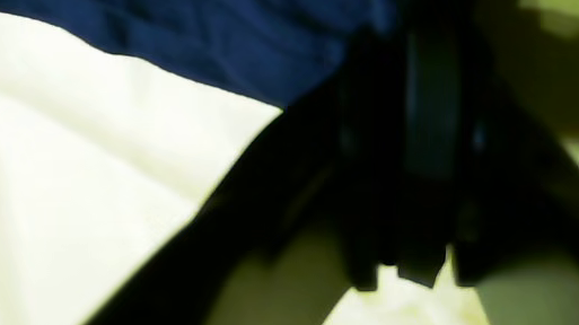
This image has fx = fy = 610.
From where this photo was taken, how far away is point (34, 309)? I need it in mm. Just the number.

325

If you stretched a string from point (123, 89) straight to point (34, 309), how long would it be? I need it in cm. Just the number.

17.3

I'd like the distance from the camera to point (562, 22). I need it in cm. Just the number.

10.0

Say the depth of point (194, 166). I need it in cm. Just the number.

18.9

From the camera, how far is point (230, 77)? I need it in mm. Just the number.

154

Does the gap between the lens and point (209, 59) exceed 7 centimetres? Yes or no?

Yes.

